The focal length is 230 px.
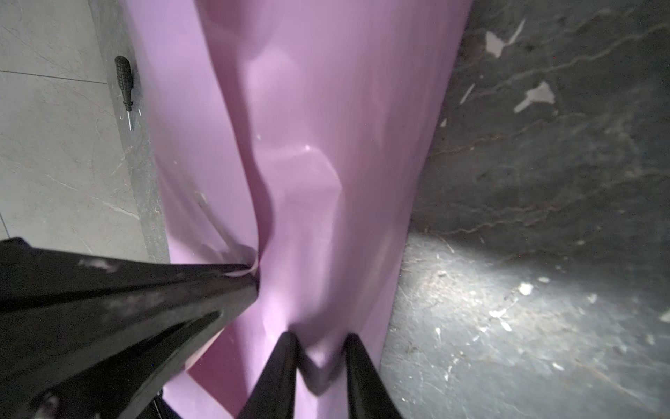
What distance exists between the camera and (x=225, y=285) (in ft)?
0.305

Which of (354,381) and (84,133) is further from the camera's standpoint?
(84,133)

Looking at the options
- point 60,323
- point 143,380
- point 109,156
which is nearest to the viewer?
point 60,323

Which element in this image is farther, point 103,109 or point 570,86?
point 103,109

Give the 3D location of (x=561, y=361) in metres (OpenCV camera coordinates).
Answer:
(0.101, 0.060, 0.099)

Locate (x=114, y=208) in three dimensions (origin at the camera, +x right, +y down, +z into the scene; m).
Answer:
(-0.469, -0.002, 0.534)

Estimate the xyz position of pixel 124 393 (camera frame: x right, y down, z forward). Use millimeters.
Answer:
(-73, 64, 87)

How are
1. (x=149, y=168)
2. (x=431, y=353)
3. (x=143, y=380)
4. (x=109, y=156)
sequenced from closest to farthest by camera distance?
(x=143, y=380) → (x=431, y=353) → (x=149, y=168) → (x=109, y=156)

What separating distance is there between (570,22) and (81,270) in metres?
0.174

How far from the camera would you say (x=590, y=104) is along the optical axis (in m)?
0.079

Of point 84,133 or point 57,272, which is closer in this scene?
point 57,272

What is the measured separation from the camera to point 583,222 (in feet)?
0.282

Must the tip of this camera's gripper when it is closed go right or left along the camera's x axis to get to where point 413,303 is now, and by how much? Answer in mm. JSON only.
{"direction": "right", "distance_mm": 54}

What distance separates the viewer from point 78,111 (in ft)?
1.530

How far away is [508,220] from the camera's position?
0.100m

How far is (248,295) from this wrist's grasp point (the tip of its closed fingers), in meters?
0.035

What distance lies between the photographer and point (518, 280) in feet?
0.334

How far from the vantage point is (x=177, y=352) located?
0.298ft

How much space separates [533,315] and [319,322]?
0.094 metres

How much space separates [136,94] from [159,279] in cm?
38.7

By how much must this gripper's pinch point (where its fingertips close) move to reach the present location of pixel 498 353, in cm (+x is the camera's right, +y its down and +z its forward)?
(8.7, 1.4, 1.9)

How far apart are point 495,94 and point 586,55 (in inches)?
0.96

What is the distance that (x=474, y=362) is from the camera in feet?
0.399

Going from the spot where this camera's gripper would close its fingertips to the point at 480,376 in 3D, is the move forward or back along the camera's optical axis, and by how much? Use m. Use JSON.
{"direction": "forward", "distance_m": 0.027}

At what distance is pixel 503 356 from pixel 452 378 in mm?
32

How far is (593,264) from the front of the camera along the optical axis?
87 mm
